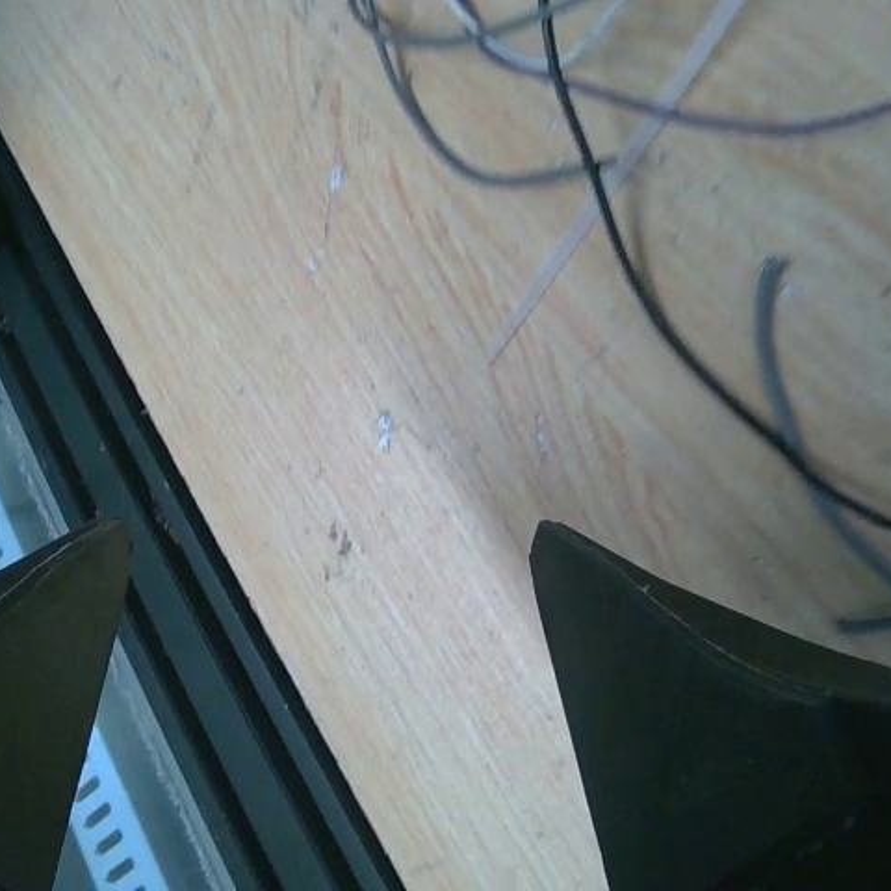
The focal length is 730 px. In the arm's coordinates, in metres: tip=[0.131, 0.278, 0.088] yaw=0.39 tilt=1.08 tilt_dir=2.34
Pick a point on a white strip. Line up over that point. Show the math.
White strip: at (691, 65)
Spot straight below the gripper: (480, 530)
Error right in the picture ~ 0.062 m
Error up in the picture ~ 0.117 m
Picture right, in the arm's axes = (cos(yaw), sin(yaw)) = (cos(0.39), sin(0.39)) = (0.925, 0.380)
Picture up, in the arm's axes = (-sin(yaw), cos(yaw)) = (-0.380, 0.925)
Move = error right * picture right + error up * picture up = 0.062 * (0.925, 0.380) + 0.117 * (-0.380, 0.925) = (0.013, 0.132) m
Goal = tip + move = (0.131, 0.278) + (0.013, 0.132) = (0.144, 0.410) m
Distance to move = sqrt(0.013**2 + 0.132**2) = 0.133 m
Lined up to begin with (within 0.02 m)? 0.133 >= 0.02, so no
